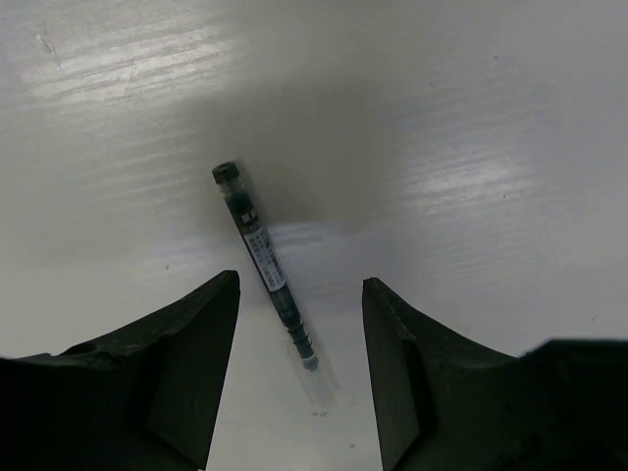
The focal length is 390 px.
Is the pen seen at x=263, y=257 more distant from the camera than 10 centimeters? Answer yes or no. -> yes
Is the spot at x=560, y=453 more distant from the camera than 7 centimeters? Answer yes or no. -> no
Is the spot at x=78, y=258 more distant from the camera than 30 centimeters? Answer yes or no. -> no
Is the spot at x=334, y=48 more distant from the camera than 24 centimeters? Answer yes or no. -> no
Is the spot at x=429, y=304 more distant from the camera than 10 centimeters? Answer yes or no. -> yes
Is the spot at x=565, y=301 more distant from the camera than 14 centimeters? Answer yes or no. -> yes
